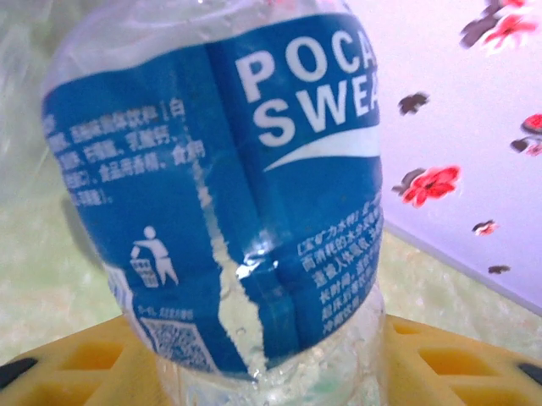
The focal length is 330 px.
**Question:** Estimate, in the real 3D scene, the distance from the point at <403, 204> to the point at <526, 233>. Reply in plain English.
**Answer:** Looks like 232 millimeters.

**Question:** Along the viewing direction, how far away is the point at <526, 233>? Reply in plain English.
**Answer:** Maybe 624 millimeters.

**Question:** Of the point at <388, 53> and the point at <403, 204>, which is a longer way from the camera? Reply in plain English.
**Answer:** Looks like the point at <403, 204>.

